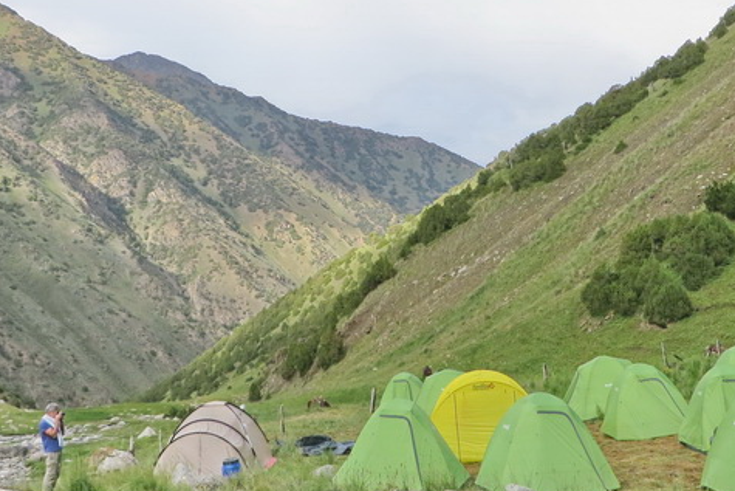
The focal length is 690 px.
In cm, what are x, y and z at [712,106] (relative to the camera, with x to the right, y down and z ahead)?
(1957, -787, 3760)

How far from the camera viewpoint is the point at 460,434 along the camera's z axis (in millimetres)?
16797

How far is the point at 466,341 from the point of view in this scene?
32.8m

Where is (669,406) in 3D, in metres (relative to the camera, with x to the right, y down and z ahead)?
(7.74, 4.13, 16.88)

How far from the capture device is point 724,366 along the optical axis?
50.5 ft

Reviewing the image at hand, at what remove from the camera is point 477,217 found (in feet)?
162

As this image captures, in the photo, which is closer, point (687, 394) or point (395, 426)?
point (395, 426)

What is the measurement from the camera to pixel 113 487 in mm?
13856

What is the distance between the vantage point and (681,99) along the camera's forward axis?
4290cm

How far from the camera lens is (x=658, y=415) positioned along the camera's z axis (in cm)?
1680

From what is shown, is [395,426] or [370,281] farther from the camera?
[370,281]

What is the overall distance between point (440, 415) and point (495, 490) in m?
4.47

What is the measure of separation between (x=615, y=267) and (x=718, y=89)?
17.9m

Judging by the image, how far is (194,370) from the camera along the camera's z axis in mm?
79897

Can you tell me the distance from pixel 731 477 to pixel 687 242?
57.1 ft

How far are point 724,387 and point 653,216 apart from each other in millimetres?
18479

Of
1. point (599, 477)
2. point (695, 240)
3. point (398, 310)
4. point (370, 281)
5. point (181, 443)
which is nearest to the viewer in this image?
point (599, 477)

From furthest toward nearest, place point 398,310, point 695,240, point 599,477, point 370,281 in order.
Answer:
1. point 370,281
2. point 398,310
3. point 695,240
4. point 599,477

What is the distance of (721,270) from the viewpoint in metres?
25.7

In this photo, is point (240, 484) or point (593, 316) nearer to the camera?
point (240, 484)

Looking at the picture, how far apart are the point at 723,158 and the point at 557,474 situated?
82.0 ft

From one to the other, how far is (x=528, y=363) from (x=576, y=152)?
966 inches

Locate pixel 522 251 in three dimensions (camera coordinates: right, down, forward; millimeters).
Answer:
(8954, 387, 39009)
